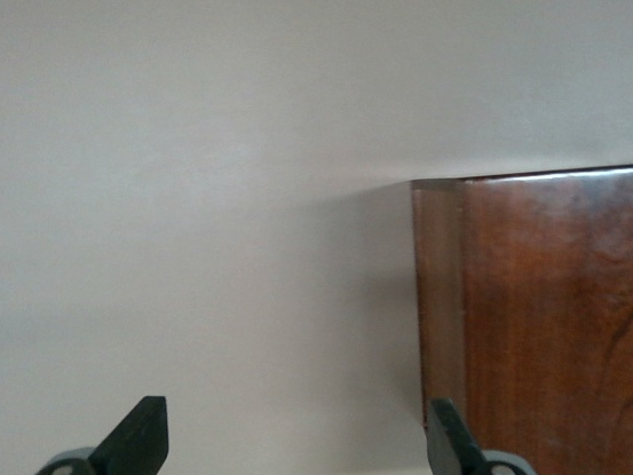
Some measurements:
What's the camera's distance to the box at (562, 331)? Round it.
15in
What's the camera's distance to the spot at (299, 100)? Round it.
22in
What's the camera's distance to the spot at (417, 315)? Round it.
23in
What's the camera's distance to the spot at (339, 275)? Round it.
23in
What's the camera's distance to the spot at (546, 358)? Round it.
15in
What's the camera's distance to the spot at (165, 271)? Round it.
23in
